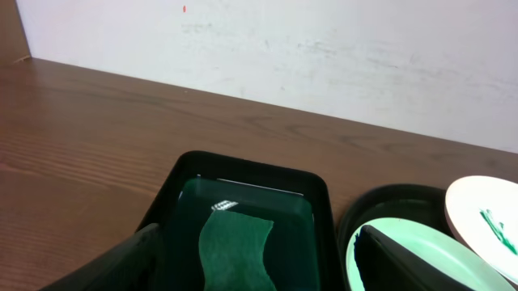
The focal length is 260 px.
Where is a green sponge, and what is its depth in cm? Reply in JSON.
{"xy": [235, 231], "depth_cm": 25.8}
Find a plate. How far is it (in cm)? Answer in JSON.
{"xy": [438, 249], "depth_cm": 31.2}
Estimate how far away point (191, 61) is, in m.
0.568
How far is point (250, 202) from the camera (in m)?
0.335
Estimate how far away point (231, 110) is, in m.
0.553
